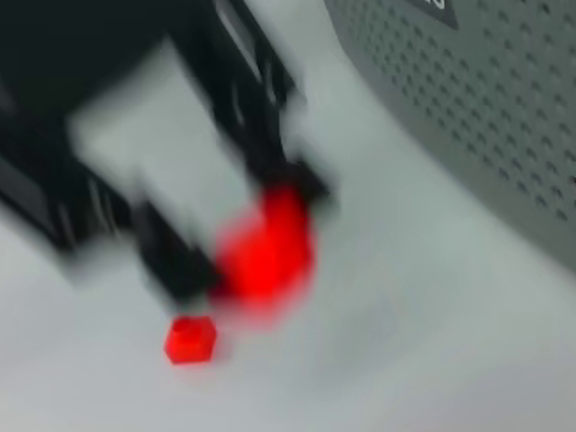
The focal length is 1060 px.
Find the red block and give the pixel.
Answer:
[267,252]

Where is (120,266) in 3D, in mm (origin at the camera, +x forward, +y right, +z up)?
(459, -72, -22)

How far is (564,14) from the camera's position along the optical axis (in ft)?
0.888

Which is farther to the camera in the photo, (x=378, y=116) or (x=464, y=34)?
(x=378, y=116)

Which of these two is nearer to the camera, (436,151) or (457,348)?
(457,348)

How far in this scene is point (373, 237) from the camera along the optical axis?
1.381 feet

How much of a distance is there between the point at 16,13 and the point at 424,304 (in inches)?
7.83

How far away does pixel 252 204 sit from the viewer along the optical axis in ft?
1.512

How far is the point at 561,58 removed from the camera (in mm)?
285

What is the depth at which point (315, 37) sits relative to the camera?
0.546 m

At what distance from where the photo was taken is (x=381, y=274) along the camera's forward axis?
1.323 ft

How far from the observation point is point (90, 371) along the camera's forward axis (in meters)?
0.417

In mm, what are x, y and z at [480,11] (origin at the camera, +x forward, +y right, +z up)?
(313, 57, 60)

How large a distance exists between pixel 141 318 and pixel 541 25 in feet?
0.704

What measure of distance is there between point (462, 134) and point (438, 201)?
0.048 meters

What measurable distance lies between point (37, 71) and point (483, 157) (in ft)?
0.609

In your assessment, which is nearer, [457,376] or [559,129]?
[559,129]

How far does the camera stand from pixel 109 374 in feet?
1.351
